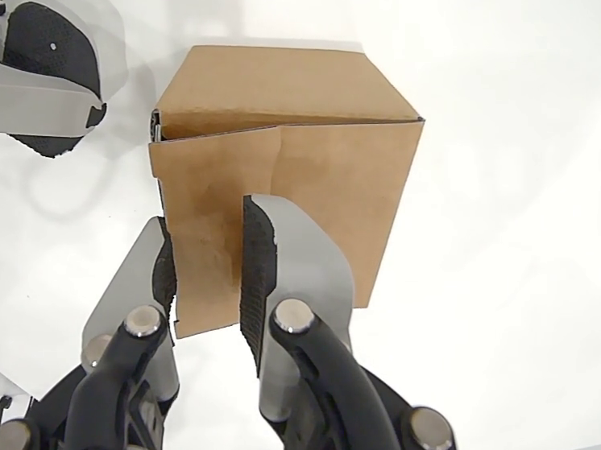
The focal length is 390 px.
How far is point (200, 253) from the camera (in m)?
0.133
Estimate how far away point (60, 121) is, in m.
0.149
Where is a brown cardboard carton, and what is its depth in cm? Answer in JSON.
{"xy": [312, 128], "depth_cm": 12.0}
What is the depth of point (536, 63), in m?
0.175
